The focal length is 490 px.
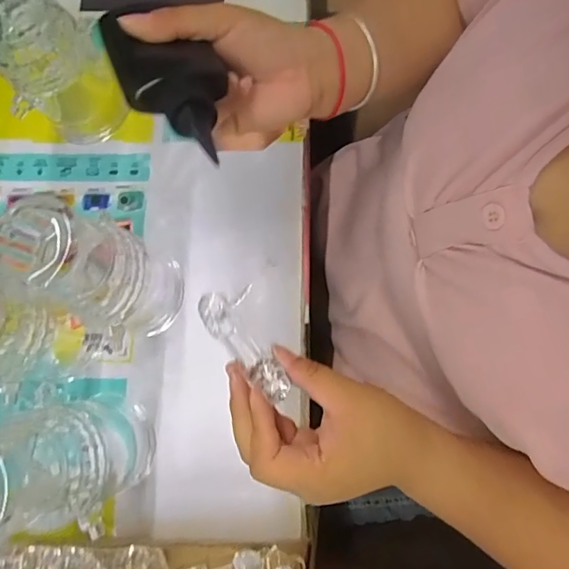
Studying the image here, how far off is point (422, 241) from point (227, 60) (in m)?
0.172

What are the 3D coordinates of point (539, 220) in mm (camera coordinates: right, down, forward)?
(139, -35, 256)

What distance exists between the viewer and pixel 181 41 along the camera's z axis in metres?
0.274

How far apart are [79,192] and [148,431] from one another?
221mm

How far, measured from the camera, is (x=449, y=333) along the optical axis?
1.035ft

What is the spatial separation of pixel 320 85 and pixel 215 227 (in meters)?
0.184

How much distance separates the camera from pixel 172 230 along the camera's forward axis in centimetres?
44.9

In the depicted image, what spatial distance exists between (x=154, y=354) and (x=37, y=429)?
0.138 m

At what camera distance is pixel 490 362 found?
0.932ft

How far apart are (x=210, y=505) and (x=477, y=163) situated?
12.86 inches

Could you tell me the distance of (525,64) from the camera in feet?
0.820

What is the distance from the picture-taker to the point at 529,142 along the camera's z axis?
9.79 inches

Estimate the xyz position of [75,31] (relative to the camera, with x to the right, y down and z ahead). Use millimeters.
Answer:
(-163, -199, 376)

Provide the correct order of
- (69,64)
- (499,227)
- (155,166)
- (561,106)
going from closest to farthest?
(561,106) → (499,227) → (69,64) → (155,166)

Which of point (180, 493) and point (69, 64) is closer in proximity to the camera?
point (69, 64)

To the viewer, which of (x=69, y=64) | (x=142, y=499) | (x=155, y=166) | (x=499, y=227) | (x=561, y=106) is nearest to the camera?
(x=561, y=106)

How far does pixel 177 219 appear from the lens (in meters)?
0.447

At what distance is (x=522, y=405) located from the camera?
27.9 centimetres

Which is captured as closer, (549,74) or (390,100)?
(549,74)

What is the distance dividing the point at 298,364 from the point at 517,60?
217 mm

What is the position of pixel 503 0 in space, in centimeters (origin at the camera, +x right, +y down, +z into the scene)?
(13.0, -16.9, 26.8)

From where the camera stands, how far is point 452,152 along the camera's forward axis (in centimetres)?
29.2

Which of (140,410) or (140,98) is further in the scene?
(140,410)
